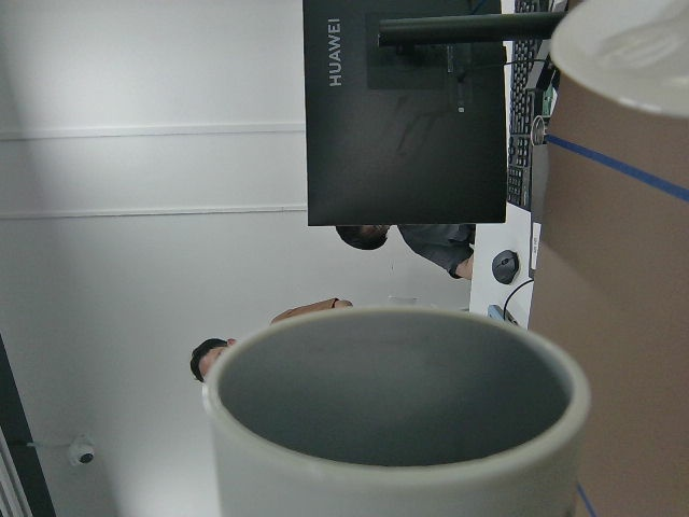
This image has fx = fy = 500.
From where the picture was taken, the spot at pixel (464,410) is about 0.15 m away.
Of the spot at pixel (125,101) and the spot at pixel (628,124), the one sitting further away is the spot at pixel (125,101).
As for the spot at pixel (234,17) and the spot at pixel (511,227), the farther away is the spot at pixel (234,17).
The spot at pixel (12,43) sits 2.36 m from the camera.
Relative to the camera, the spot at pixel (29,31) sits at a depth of 2.35 m.
